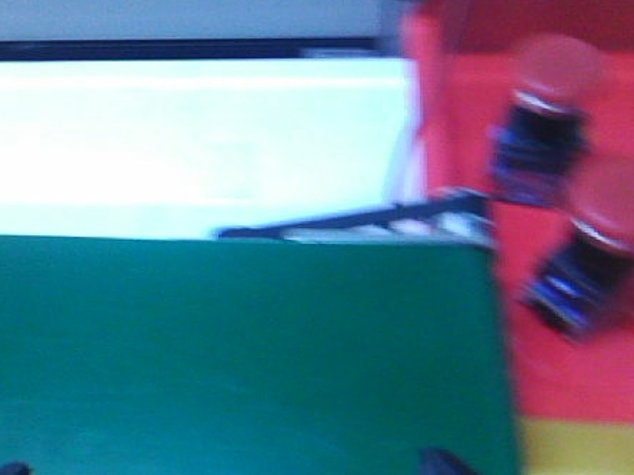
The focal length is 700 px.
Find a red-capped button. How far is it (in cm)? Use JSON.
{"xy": [557, 67], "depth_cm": 29.7}
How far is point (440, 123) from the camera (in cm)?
35.2
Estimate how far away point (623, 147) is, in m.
0.370
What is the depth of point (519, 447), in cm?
23.1
